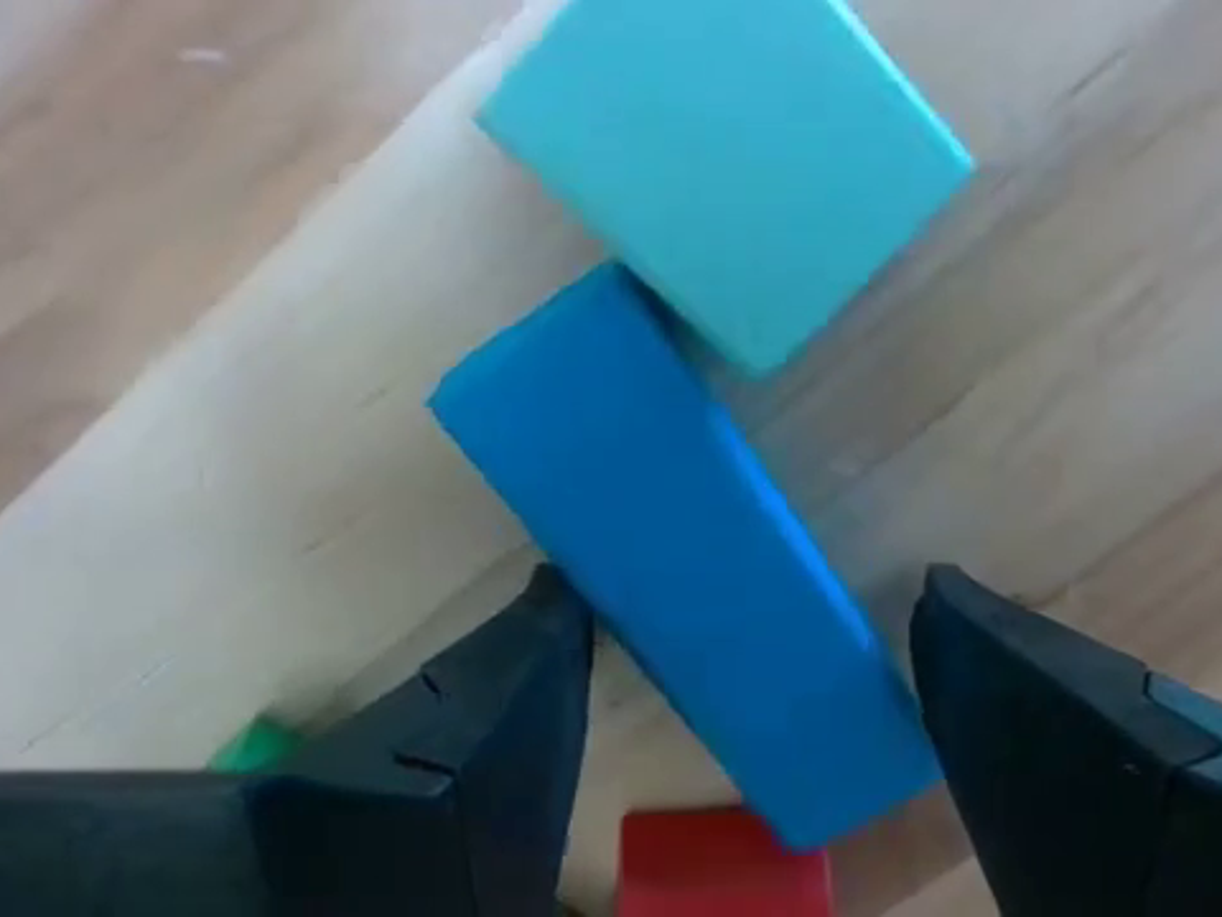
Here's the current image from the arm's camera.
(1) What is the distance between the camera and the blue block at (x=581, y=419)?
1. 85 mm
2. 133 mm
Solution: 1.
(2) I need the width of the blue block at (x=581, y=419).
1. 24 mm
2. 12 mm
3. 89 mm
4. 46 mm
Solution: 1.
